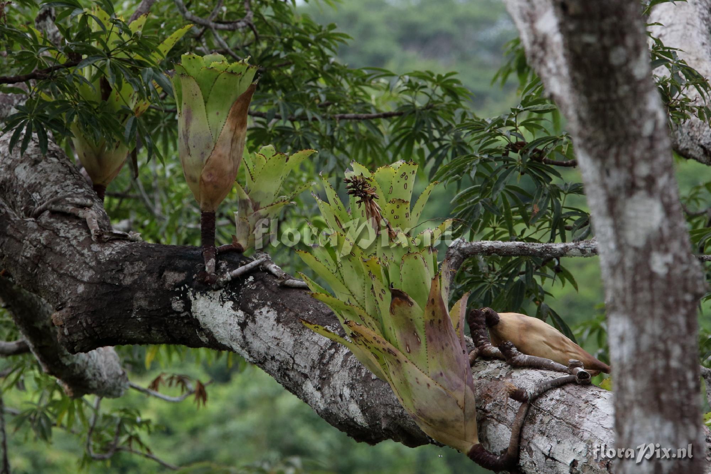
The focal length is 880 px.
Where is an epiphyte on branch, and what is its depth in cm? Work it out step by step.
Pixel: (211, 132)
Opposite edges: (207, 281), (213, 55)
Apparent span = √((213 - 207)² + (281 - 55)²) = 226 px
True span ≈ 42.5 cm
Distance = focal length · true span / apparent span = 880 · 42.5 / 226 = 165.5 cm
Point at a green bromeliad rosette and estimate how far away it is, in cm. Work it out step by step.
Pixel: (395, 300)
Opposite edges: (346, 172), (459, 450)
Apparent span = √((459 - 346)² + (450 - 172)²) = 300 px
True span ≈ 46.5 cm
Distance = focal length · true span / apparent span = 880 · 46.5 / 300 = 136.4 cm
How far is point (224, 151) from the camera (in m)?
1.661
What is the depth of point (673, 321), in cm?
100.9
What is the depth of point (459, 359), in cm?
136.0
